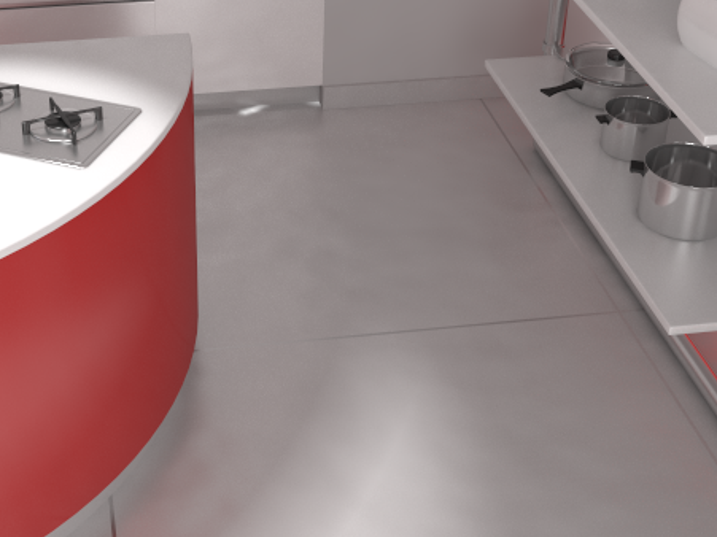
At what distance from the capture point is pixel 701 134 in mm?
3126

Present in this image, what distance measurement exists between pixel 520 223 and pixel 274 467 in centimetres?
139

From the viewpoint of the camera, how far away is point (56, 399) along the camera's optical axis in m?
3.02

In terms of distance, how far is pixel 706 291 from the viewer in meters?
3.53

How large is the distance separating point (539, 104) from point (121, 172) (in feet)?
5.73

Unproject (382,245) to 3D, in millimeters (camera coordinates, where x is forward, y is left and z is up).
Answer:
(4397, -72, 73)

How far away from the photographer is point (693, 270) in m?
3.60

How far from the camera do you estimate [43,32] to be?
4.75m

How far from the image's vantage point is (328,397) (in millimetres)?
3771

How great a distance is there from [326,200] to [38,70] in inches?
56.6

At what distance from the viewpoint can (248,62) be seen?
4.99 meters

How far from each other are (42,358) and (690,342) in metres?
1.86

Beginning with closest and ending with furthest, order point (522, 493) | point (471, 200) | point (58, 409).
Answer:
point (58, 409) → point (522, 493) → point (471, 200)

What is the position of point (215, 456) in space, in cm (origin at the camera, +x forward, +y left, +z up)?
(356, 36, -47)

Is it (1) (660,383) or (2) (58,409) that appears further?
(1) (660,383)

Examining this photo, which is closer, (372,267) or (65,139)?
(65,139)

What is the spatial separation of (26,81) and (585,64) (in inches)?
71.5

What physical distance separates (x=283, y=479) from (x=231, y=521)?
0.64 feet

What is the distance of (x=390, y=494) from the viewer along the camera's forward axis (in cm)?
348

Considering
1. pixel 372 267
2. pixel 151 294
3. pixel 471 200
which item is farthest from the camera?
pixel 471 200

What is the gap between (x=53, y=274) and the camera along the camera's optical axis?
2854 mm

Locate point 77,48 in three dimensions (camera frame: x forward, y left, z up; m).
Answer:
(3.47, 0.71, 0.55)

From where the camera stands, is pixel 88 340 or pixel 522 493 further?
pixel 522 493
